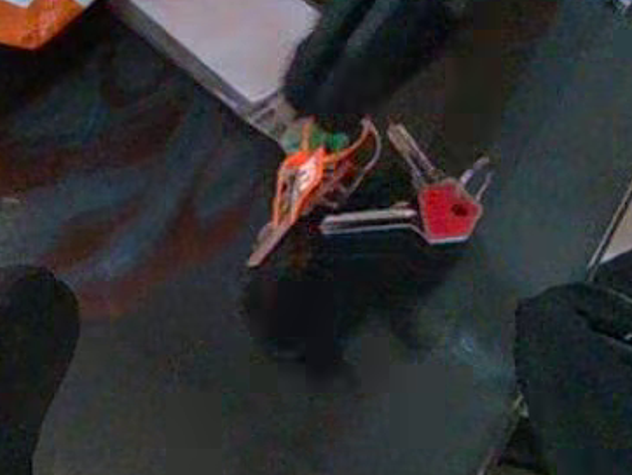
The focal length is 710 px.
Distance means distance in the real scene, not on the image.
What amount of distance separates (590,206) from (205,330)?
0.431 ft

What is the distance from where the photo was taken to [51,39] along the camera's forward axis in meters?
0.254

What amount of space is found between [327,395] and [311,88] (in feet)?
0.291

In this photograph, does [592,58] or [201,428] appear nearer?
[201,428]

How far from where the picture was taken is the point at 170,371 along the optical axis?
20.0cm

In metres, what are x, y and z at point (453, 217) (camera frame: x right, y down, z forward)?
(0.042, -0.006, 0.230)

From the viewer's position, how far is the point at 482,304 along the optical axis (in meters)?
0.220

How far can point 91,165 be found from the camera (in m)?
0.231

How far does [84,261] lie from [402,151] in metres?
0.109

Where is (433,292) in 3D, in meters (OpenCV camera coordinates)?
(0.035, 0.017, 0.220)

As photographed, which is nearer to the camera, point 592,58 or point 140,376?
point 140,376

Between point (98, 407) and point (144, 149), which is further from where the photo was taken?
point (144, 149)

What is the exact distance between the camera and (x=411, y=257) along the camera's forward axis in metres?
0.224

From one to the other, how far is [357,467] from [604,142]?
14.3 centimetres

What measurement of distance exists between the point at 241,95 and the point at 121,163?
47 mm

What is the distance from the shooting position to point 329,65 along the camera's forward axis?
0.202m

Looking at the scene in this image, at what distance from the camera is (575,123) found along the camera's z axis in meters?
0.258

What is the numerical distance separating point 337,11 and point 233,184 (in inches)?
2.58

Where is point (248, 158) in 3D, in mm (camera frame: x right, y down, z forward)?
(-23, -26, 235)

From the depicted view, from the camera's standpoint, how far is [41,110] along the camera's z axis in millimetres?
239

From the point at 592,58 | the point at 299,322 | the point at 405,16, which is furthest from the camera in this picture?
the point at 592,58

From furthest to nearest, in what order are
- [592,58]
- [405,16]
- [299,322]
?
1. [592,58]
2. [299,322]
3. [405,16]

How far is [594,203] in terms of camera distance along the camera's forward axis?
0.243m
